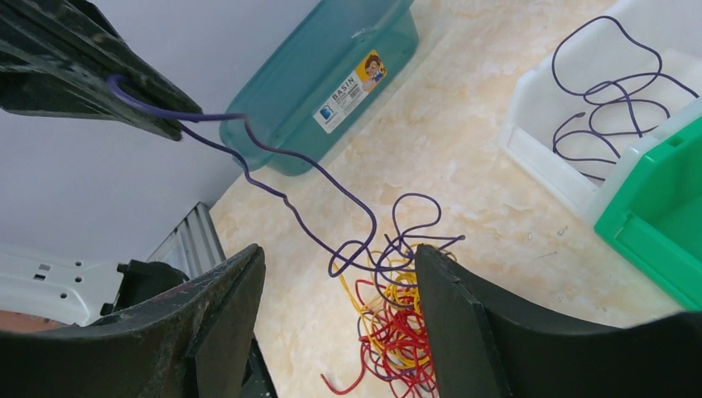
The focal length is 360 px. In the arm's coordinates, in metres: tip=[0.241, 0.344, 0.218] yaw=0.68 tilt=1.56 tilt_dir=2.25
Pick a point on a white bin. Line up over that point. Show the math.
White bin: pixel (598, 58)
Spot straight below the gripper: (487, 365)
Offset right in the image ≈ 0.166 m
Offset up in the image ≈ 0.205 m
Image right, in the arm's axes = (cos(yaw), sin(yaw)) = (cos(0.68), sin(0.68)) = (0.778, 0.629)
Image up, in the arm's axes = (-sin(yaw), cos(yaw)) = (-0.629, 0.778)
Move = offset right × image right + offset up × image up = 0.166 × (0.778, 0.629) + 0.205 × (-0.629, 0.778) = (0.000, 0.264) m
New position = tip + move = (0.241, 0.344) + (0.000, 0.264) = (0.241, 0.608) m
Length of the move = √(0.000² + 0.264²) = 0.264 m
Lined up before the move (within 0.02 m)? 0.264 ≥ 0.02, so no
